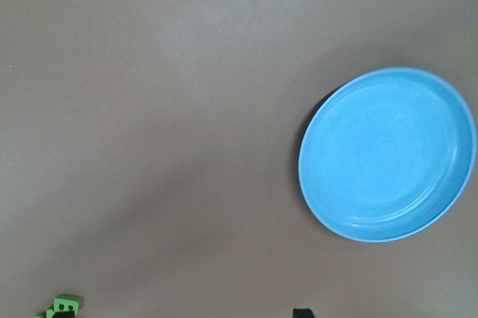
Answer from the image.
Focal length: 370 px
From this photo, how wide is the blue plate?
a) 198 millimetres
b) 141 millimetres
a) 198 millimetres
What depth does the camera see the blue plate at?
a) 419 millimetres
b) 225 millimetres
a) 419 millimetres
